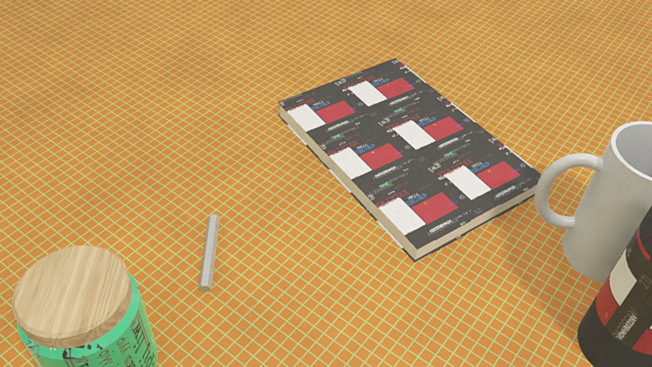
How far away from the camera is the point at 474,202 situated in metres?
0.516

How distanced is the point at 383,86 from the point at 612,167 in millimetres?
258

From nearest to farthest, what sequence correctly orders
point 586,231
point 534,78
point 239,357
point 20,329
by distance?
point 20,329 → point 239,357 → point 586,231 → point 534,78

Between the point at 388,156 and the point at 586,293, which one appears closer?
the point at 586,293

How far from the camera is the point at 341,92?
615mm

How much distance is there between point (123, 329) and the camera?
0.357 metres

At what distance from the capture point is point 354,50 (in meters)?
0.700

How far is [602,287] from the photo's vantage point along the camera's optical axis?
0.419m

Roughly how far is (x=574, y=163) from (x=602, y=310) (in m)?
0.105

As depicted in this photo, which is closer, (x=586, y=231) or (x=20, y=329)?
(x=20, y=329)

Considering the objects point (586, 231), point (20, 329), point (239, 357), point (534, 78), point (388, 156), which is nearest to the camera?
point (20, 329)

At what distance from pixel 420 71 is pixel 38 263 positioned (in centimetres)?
44.8

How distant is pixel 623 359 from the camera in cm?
41.0

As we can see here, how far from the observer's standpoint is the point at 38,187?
53.6cm

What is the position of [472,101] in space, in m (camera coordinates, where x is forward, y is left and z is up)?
(0.641, -0.153, 0.085)

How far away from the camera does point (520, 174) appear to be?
0.541 meters

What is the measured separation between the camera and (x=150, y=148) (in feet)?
1.886

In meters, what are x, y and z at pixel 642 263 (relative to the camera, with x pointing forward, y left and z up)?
(0.364, -0.187, -0.048)

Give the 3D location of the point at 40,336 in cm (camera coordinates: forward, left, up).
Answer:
(33.4, 15.5, -8.3)

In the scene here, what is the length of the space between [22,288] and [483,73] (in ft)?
1.665

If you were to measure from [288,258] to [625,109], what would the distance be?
1.300 feet

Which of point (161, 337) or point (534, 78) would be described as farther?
point (534, 78)

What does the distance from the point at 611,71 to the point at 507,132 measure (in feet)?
0.578
